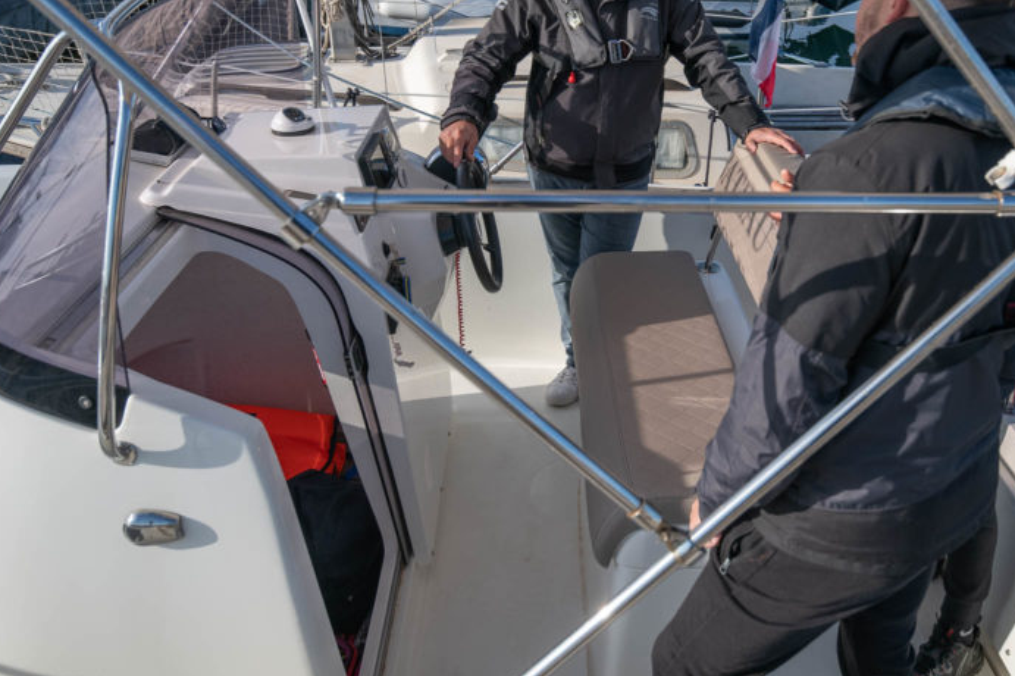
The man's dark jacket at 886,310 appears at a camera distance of 1.3 m.
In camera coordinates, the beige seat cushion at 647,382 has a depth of 2.1 m.
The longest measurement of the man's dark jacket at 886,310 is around 0.7 m.
